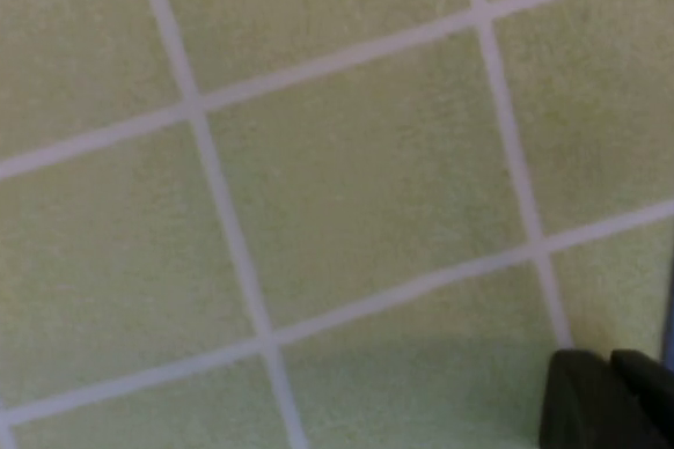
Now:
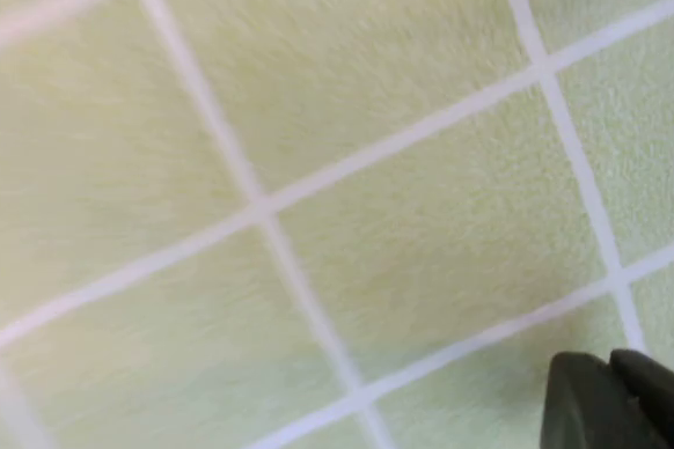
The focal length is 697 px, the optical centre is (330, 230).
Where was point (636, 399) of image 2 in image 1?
on the gripper
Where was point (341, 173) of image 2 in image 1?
[581, 242]
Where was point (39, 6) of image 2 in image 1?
[351, 55]
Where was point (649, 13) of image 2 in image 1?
out of view
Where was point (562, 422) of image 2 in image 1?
on the gripper
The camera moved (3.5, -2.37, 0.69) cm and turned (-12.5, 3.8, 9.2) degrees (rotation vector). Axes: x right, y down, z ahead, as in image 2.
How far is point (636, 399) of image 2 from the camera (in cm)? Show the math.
In image 1: it moves with the camera, so can't triangulate
Estimated depth ≈ 9.5 cm
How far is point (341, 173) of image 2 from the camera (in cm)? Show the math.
In image 1: (581, 242)
Lens distortion: small
With the camera's turn undone = (581, 242) rotated by (12.5, -3.8, -9.2) degrees = (522, 53)
Disparity in x = 522 − 341 = 181 px
Pixels from centre = 522 − 330 = 192 px
Depth = (focal length × move right − pixels from centre × move ahead) ÷ disparity = (697 × 3.5 − 192 × 0.69) ÷ 181 = (2439.5 − 132.48) ÷ 181 = 2307.02 ÷ 181 = 12.7 cm
